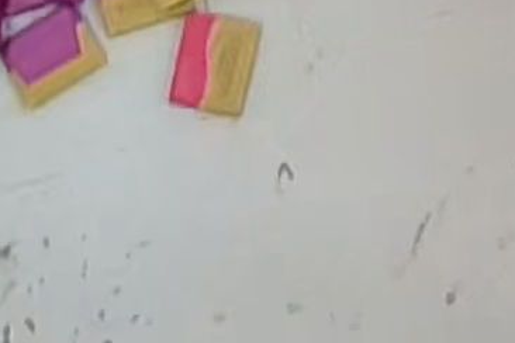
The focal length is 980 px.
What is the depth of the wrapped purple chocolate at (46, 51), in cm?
42.0
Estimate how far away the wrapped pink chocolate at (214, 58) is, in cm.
41.0
